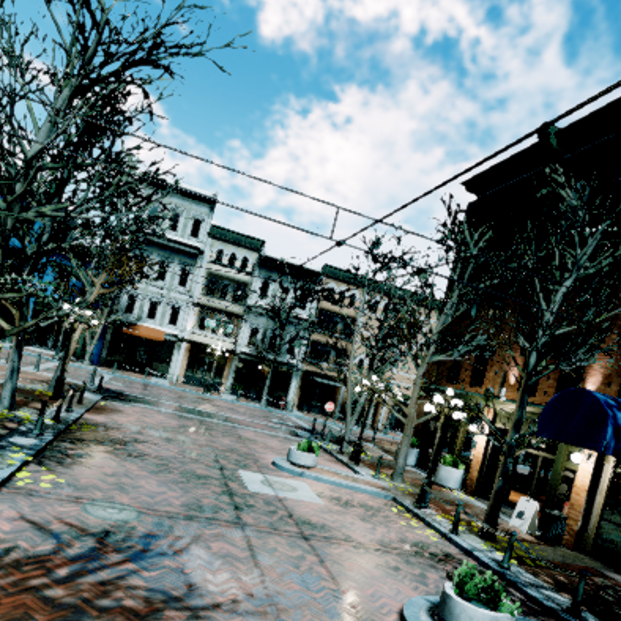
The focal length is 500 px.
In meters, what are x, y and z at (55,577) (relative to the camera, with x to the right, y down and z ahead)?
(-3.17, 3.34, 5.82)

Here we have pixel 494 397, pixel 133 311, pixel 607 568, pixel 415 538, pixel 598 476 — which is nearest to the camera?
pixel 415 538

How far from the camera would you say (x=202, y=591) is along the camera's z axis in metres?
6.36

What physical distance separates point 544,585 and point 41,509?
9.82m

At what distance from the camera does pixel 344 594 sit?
735cm

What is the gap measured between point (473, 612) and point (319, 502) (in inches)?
264

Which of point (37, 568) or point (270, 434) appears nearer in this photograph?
point (37, 568)

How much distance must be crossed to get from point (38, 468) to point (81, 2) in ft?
28.3

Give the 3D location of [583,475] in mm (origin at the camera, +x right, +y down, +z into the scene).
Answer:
(7915, 4842, 14145)

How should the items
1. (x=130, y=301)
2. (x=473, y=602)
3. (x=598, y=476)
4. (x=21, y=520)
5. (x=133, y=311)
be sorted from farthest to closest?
(x=133, y=311) > (x=130, y=301) > (x=598, y=476) > (x=21, y=520) > (x=473, y=602)

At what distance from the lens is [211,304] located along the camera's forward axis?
39.0 m

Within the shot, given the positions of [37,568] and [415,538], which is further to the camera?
[415,538]

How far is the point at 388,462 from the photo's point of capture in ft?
73.8

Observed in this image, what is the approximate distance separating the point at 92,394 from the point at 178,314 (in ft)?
58.3

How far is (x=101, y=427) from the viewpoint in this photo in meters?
15.3

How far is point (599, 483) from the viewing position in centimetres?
1399

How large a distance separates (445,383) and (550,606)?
14.5 m

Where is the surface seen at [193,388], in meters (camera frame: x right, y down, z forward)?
(-8.55, 5.90, 36.11)

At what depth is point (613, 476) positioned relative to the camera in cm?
1366

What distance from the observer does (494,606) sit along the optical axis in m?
6.58

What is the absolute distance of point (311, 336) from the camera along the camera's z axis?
40.9 m

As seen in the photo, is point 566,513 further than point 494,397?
No

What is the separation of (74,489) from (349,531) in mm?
5809
